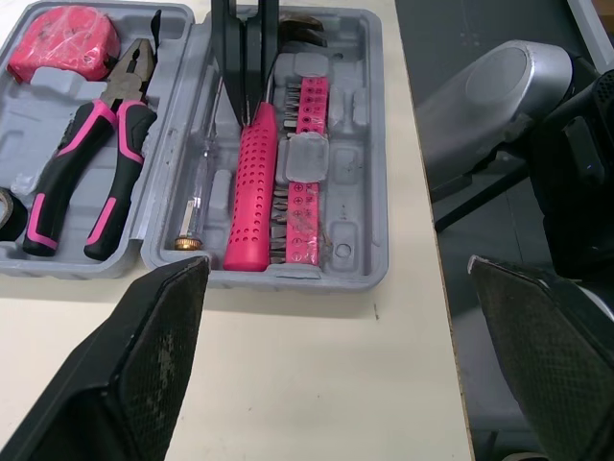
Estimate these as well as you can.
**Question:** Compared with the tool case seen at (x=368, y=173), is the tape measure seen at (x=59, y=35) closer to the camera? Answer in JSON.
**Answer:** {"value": false}

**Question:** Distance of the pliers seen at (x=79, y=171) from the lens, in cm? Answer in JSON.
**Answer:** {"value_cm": 21.2}

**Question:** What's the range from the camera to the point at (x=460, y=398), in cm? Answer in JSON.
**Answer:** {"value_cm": 17.4}

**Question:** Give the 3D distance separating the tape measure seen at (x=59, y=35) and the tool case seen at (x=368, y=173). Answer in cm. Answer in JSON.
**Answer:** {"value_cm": 22.2}

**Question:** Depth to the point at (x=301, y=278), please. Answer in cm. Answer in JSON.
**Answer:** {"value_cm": 17.3}

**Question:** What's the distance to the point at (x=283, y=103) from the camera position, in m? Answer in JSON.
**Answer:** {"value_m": 0.234}

